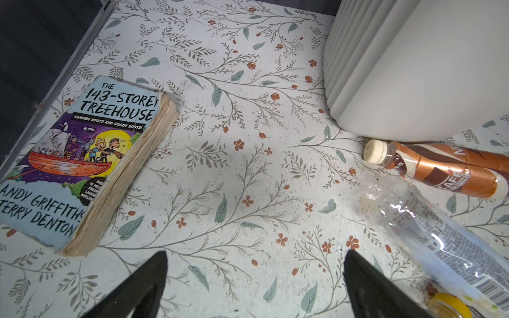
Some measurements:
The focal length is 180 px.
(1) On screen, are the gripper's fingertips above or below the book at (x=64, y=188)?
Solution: In the image, the gripper's fingertips are below the book at (x=64, y=188).
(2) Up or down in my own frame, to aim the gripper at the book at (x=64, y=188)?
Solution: Shift down.
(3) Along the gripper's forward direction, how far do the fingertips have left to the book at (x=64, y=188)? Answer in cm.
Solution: Close to 10.8cm.
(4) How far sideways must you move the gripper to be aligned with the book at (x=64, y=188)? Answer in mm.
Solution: Looks like 213mm left.
